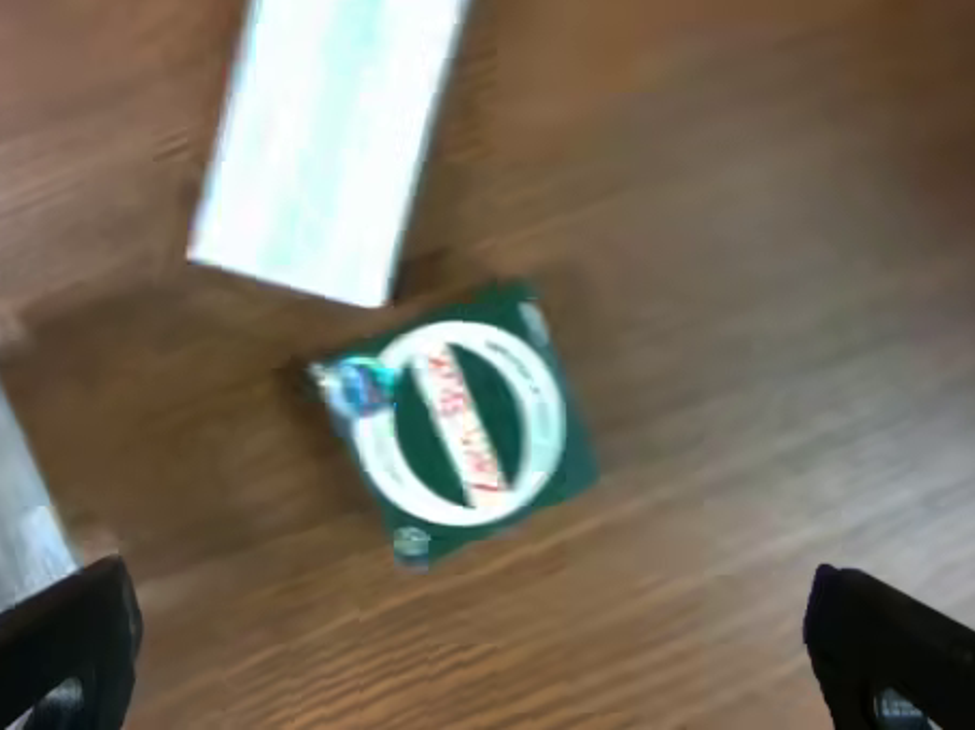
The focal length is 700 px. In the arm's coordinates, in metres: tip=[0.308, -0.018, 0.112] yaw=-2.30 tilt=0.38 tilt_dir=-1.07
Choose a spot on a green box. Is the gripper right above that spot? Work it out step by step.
Green box: at (446, 392)
Going straight down, the gripper lands at: (444, 441)
Gap right in the image ≈ 0.001 m
Gap up in the image ≈ 0.013 m
Image right, in the arm's axes = (cos(yaw), sin(yaw)) = (cos(-2.30), sin(-2.30)) = (-0.666, -0.746)
Image up, in the arm's axes = (-sin(yaw), cos(yaw)) = (0.746, -0.666)
Move = gap right × image right + gap up × image up = 0.001 × (-0.666, -0.746) + 0.013 × (0.746, -0.666) = (0.009, -0.009) m
Goal = tip + move = (0.308, -0.018) + (0.009, -0.009) = (0.317, -0.027) m
Distance to move = √(0.009² + (-0.009)²) = 0.013 m
Lined up (within 0.02 m)? 0.013 < 0.02, so yes
